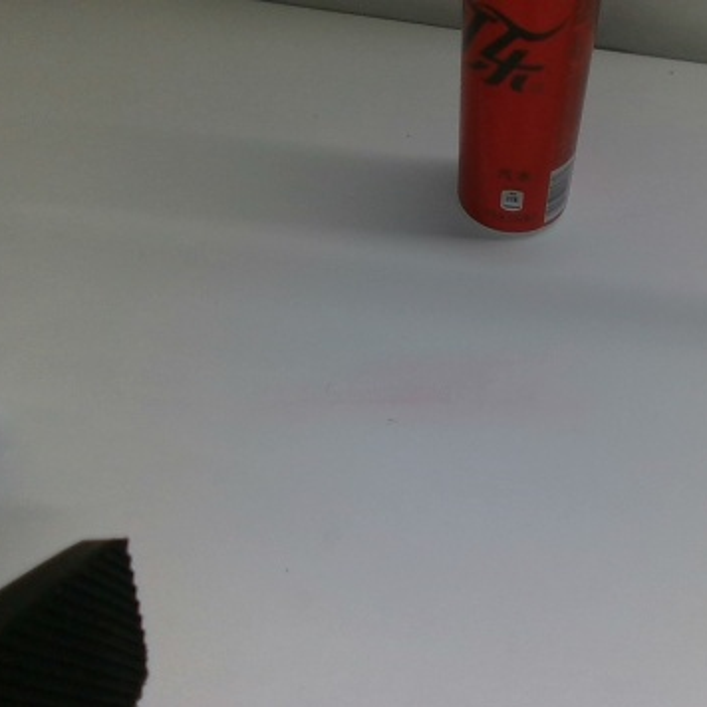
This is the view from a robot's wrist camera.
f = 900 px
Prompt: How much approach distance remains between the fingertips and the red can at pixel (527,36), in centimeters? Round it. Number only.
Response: 28

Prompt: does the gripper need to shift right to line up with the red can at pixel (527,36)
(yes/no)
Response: yes

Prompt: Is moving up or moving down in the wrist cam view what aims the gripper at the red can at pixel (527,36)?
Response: up

